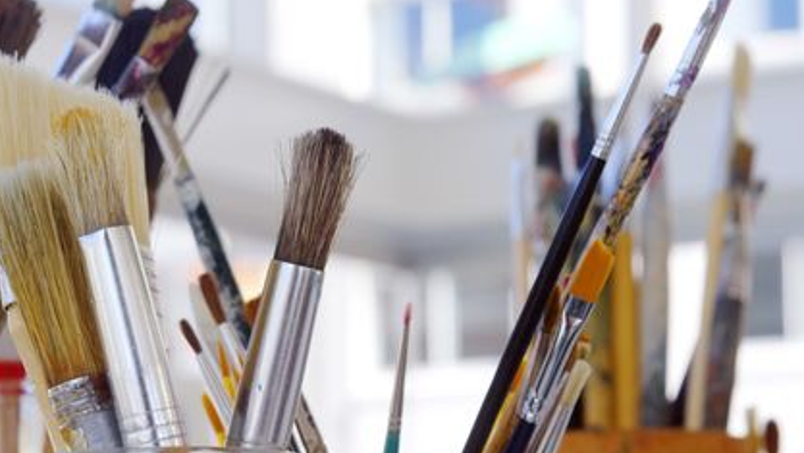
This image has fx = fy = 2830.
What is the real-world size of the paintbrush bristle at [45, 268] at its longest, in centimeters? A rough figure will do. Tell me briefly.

Lengthwise, the paintbrush bristle at [45, 268] comes in at around 6 centimetres.

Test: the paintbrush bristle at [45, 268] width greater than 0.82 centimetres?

Yes.

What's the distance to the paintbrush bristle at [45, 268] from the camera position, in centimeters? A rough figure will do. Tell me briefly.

The paintbrush bristle at [45, 268] appears at a camera distance of 75 centimetres.

